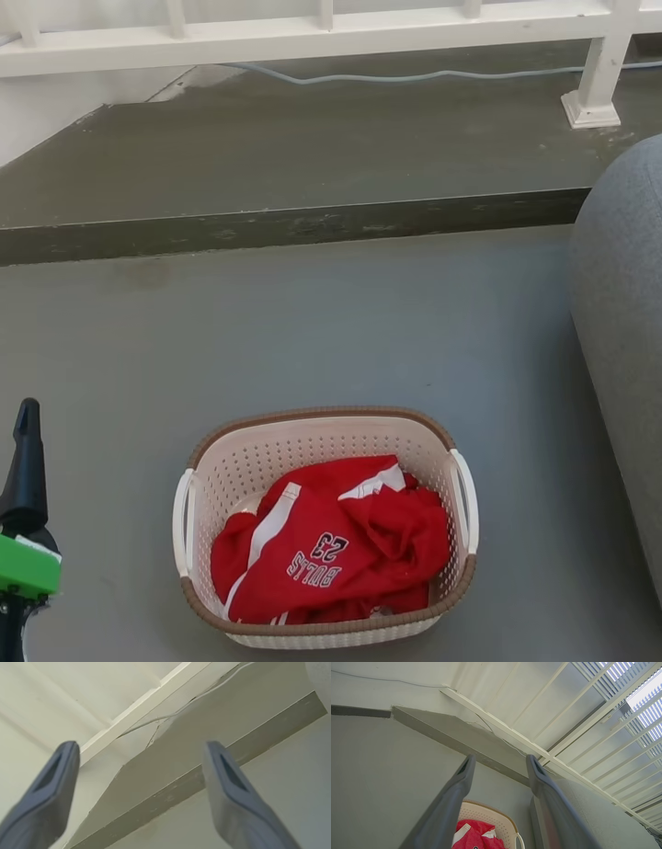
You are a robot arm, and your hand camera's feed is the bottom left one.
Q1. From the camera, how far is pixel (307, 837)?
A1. 57.7 cm

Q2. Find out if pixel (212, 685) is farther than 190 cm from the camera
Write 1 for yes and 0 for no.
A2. 0

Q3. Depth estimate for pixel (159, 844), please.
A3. 82.8 cm

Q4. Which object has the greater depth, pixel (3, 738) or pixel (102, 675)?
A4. pixel (102, 675)

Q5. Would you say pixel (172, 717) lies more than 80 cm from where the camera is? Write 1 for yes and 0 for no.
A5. 1

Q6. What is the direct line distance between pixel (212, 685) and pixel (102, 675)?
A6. 36.9 cm

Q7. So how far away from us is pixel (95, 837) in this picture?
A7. 96.0 cm

